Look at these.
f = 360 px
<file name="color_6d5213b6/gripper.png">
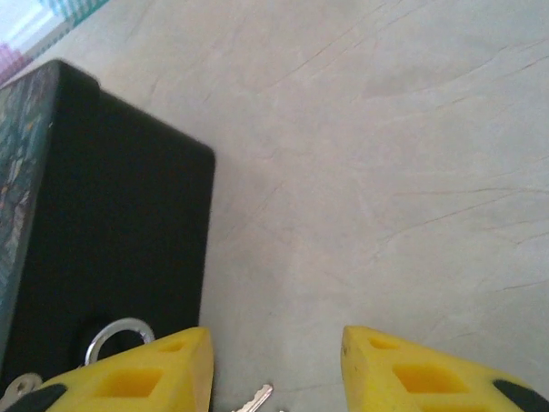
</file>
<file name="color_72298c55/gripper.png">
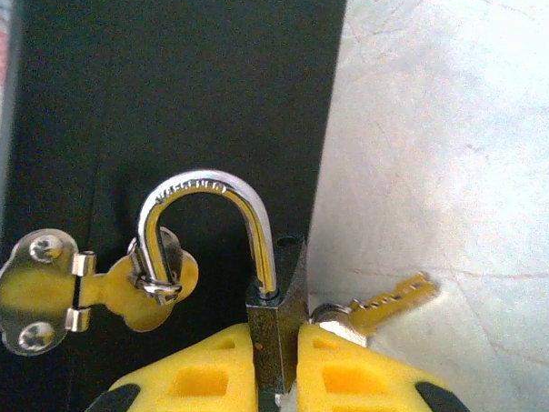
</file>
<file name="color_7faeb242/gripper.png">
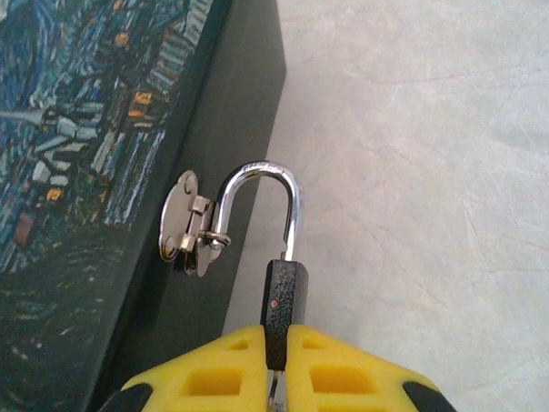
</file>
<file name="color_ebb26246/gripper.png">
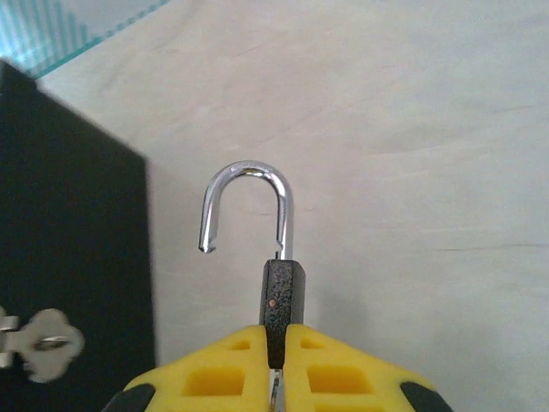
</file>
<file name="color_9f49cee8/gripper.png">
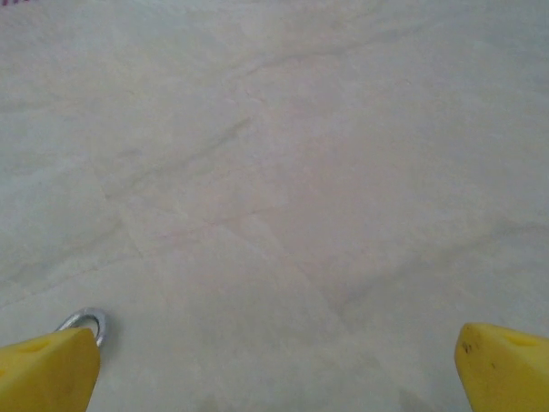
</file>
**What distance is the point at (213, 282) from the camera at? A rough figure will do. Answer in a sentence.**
The distance from the camera to the point at (213, 282) comes out to 159 mm.

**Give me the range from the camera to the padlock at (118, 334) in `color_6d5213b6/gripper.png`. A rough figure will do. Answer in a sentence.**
The padlock at (118, 334) in `color_6d5213b6/gripper.png` is at a depth of 142 mm.

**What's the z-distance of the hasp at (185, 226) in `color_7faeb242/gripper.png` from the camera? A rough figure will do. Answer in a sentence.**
The z-distance from the camera to the hasp at (185, 226) in `color_7faeb242/gripper.png` is 90 mm.

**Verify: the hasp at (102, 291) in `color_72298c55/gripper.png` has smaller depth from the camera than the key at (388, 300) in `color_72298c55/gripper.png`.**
Yes

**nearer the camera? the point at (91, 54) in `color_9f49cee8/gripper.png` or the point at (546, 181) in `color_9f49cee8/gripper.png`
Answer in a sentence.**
Comparing the point at (91, 54) in `color_9f49cee8/gripper.png` and the point at (546, 181) in `color_9f49cee8/gripper.png`, the smaller distance from the camera belongs to the point at (546, 181) in `color_9f49cee8/gripper.png`.

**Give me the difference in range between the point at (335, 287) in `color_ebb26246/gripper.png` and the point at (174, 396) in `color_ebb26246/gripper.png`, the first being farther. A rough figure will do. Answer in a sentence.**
The distance from the camera to the point at (335, 287) in `color_ebb26246/gripper.png` minus the distance to the point at (174, 396) in `color_ebb26246/gripper.png` comes out to 81 mm.

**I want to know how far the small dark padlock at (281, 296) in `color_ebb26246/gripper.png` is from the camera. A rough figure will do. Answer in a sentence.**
The distance from the camera to the small dark padlock at (281, 296) in `color_ebb26246/gripper.png` is 93 mm.

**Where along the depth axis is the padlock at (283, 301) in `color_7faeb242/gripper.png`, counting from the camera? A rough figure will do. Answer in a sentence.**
The camera depth at the padlock at (283, 301) in `color_7faeb242/gripper.png` is 91 mm.

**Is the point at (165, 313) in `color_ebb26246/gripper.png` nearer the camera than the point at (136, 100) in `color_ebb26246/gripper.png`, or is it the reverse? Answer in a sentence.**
Of the point at (165, 313) in `color_ebb26246/gripper.png` and the point at (136, 100) in `color_ebb26246/gripper.png`, the lower depth value goes to the point at (165, 313) in `color_ebb26246/gripper.png`.

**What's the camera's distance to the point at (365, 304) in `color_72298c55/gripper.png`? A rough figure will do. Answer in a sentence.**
The distance between the lens and the point at (365, 304) in `color_72298c55/gripper.png` is 104 mm.

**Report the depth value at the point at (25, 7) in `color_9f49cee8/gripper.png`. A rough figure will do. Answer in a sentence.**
The point at (25, 7) in `color_9f49cee8/gripper.png` is at a depth of 362 mm.

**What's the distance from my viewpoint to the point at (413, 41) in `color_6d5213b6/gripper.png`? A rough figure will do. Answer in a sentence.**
The point at (413, 41) in `color_6d5213b6/gripper.png` appears at a camera distance of 151 mm.

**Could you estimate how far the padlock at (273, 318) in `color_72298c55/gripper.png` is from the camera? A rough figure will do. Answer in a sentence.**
The padlock at (273, 318) in `color_72298c55/gripper.png` has a depth from the camera of 78 mm.

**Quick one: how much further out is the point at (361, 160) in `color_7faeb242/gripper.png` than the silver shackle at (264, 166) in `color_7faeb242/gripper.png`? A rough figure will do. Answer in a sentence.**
The distance from the camera to the point at (361, 160) in `color_7faeb242/gripper.png` minus the distance to the silver shackle at (264, 166) in `color_7faeb242/gripper.png` comes out to 66 mm.

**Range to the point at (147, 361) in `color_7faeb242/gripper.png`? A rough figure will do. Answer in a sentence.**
The distance from the camera to the point at (147, 361) in `color_7faeb242/gripper.png` is 85 mm.

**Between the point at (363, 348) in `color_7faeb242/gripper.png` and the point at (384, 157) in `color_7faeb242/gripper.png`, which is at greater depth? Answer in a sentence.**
Of the pair the point at (363, 348) in `color_7faeb242/gripper.png` and the point at (384, 157) in `color_7faeb242/gripper.png`, the one farther out is the point at (384, 157) in `color_7faeb242/gripper.png`.

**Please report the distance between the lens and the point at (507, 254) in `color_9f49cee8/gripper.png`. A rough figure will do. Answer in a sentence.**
The point at (507, 254) in `color_9f49cee8/gripper.png` sits 151 mm from the camera.

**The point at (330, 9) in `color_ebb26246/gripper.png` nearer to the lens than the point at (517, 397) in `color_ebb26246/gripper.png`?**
No

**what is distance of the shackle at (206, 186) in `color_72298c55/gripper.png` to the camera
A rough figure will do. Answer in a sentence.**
The shackle at (206, 186) in `color_72298c55/gripper.png` lies at roughly 69 mm from the camera.

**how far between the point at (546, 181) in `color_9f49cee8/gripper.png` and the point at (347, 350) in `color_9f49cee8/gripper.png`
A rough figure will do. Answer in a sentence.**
The point at (546, 181) in `color_9f49cee8/gripper.png` and the point at (347, 350) in `color_9f49cee8/gripper.png` sit about 126 mm from each other.

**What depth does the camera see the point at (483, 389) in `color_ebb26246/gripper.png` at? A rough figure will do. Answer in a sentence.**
The point at (483, 389) in `color_ebb26246/gripper.png` lies at roughly 110 mm from the camera.

